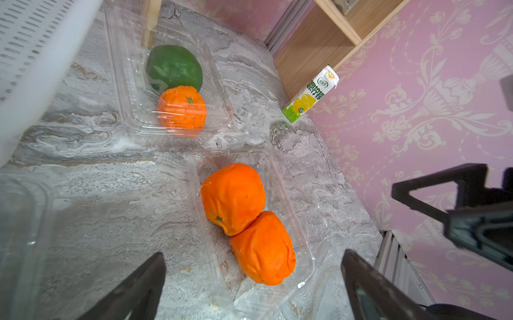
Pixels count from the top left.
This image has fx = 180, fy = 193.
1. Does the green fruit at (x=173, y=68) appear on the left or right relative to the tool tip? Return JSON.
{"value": "left"}
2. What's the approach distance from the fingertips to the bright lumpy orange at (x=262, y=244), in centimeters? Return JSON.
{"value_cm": 6.9}
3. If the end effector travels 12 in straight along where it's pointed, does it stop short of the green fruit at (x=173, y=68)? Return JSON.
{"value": false}
